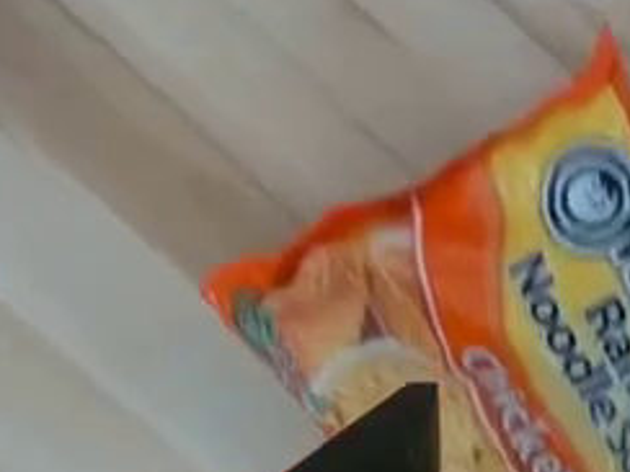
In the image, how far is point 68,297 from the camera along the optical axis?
0.244m

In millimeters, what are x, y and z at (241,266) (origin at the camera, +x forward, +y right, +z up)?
(214, -17, -8)

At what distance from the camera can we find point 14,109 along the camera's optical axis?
9.50 inches

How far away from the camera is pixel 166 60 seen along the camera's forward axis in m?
0.225

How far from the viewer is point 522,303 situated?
0.556 feet

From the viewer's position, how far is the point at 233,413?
0.233 meters

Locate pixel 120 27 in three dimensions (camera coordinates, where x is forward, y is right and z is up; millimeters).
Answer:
(228, -47, 53)

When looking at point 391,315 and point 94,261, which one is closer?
point 391,315

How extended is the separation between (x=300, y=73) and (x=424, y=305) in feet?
0.229

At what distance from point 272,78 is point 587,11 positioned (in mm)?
79

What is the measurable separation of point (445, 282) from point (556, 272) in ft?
0.081

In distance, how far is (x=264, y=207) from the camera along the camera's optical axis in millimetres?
222

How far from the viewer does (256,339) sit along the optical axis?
20.6 cm

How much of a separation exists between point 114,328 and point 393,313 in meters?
0.090

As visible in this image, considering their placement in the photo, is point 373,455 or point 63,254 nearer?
point 373,455

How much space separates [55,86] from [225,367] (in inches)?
3.37

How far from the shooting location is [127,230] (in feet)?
0.772

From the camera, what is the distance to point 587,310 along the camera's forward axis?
16.5 cm

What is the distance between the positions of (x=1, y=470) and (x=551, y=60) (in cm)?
19.4

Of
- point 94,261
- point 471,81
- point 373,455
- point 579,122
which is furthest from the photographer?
point 94,261

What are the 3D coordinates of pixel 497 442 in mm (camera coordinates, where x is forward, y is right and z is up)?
(180, 41, -46)

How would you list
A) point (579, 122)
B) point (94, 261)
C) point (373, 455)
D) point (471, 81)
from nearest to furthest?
point (373, 455) < point (579, 122) < point (471, 81) < point (94, 261)

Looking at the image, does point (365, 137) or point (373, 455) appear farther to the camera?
point (365, 137)
